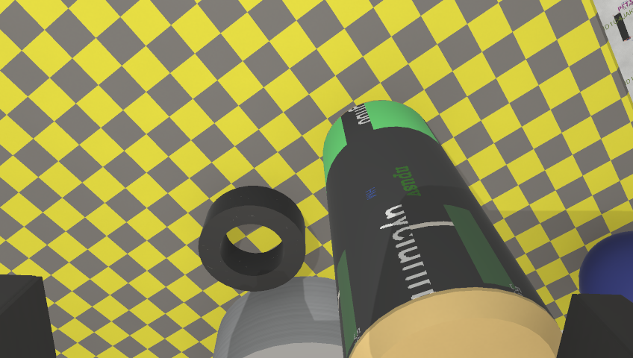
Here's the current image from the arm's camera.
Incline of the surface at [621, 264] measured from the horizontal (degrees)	77
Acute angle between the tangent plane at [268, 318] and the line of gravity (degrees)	0
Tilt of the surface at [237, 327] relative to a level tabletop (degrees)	90
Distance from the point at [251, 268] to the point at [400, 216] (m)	0.133
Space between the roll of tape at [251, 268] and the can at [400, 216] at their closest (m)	0.024
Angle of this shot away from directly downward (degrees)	29
